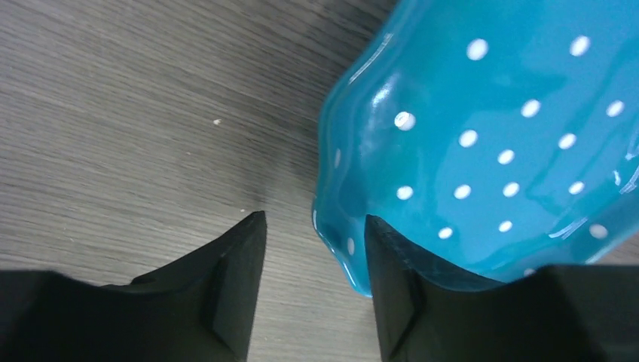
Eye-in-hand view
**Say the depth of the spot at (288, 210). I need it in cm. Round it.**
16 cm

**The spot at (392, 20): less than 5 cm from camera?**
no

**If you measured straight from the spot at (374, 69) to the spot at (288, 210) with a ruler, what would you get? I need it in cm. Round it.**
8 cm

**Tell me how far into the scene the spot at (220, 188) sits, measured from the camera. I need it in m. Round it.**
0.15 m

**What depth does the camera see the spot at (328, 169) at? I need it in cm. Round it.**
14 cm

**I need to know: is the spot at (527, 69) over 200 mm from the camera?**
no

